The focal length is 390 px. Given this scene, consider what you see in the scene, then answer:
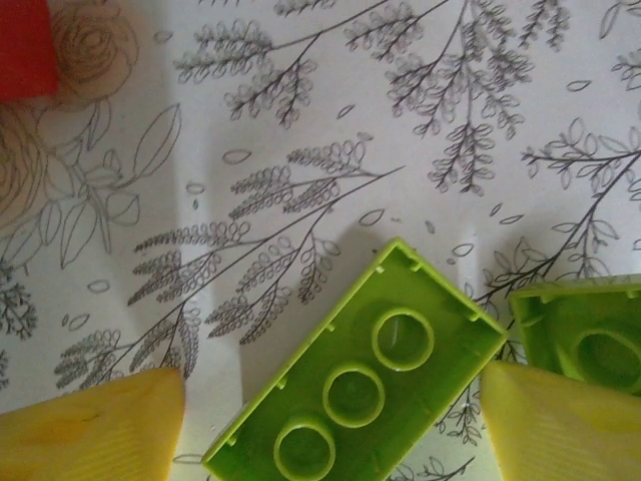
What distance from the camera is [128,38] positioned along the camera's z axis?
10.0 centimetres

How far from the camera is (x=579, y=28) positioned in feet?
0.317

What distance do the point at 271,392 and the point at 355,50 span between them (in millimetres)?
87

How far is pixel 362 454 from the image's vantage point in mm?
91

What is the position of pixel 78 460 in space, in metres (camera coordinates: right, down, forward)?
(-0.036, 0.032, 0.057)

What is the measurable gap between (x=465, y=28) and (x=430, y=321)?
73 mm

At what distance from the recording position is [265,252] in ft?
0.317

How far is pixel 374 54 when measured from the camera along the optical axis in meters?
0.098

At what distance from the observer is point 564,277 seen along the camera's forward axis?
0.310ft

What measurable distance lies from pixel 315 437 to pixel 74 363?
0.063 m

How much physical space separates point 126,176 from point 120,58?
0.101 feet

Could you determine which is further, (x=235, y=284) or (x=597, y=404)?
(x=235, y=284)

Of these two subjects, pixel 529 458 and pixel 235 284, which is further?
pixel 235 284

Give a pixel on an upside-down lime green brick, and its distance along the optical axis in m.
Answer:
(356, 392), 0.091 m

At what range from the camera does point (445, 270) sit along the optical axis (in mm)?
95

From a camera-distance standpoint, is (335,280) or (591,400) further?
(335,280)

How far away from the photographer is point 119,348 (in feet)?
0.318

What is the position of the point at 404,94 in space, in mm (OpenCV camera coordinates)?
(20, -37, 97)
